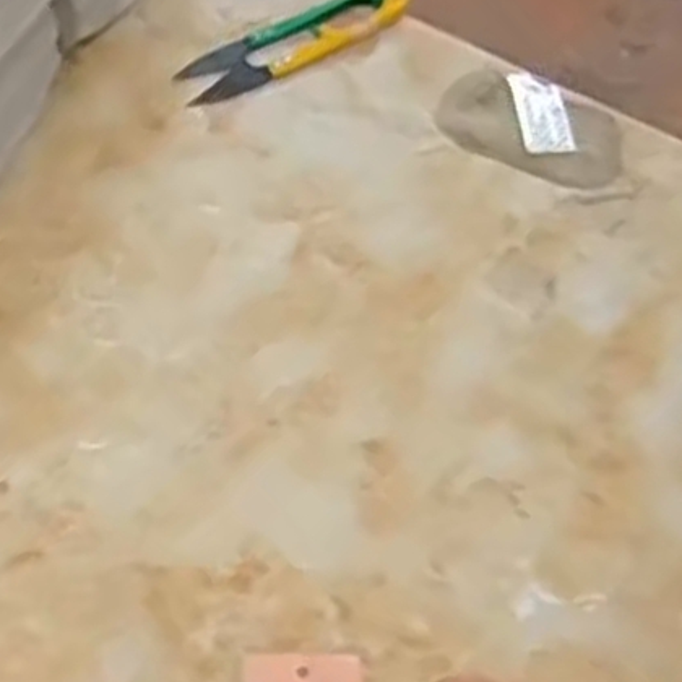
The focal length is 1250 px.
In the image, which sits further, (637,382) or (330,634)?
(637,382)

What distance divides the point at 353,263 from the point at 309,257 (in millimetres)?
17

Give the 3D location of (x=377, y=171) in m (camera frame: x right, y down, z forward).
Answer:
(0.014, -0.067, 0.499)

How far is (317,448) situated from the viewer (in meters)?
0.444

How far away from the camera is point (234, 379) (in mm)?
451

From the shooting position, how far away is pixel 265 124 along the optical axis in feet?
1.638

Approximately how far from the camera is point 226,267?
47.0 centimetres

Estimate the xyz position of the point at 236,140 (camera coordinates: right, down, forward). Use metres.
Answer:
(-0.042, -0.080, 0.496)

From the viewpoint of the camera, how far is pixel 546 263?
19.23 inches

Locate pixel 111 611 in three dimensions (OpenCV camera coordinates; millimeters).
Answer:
(-76, 89, 411)

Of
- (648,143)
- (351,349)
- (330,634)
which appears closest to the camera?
(330,634)

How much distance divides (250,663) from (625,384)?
0.563 ft

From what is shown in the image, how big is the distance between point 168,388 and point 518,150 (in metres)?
0.175

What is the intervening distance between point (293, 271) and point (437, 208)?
0.065 meters

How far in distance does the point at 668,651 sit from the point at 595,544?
0.041 meters

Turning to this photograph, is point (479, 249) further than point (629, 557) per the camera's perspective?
Yes

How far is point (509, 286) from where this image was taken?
484 millimetres

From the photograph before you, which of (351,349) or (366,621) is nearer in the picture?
(366,621)

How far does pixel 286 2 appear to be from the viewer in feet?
1.730

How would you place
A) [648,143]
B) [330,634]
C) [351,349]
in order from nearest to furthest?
1. [330,634]
2. [351,349]
3. [648,143]

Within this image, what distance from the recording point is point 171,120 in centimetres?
49.6

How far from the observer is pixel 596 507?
449mm

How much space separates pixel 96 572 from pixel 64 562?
0.011 m
